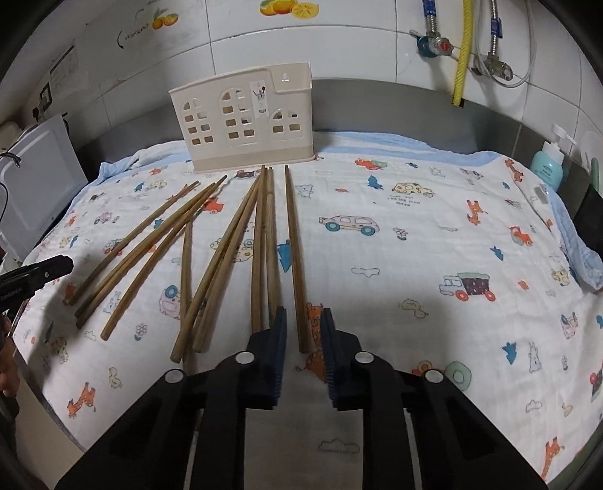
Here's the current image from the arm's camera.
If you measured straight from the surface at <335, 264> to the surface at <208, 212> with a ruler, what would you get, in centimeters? The distance of the surface at <335, 264> from the surface at <208, 212> is about 15.6 centimeters.
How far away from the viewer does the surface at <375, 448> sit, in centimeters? Looking through the camera, the surface at <375, 448> is about 3.9 centimeters away.
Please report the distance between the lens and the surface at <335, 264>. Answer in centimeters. The surface at <335, 264> is at a depth of 18.2 centimeters.
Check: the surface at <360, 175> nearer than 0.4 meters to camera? yep
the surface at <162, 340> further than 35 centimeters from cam nope
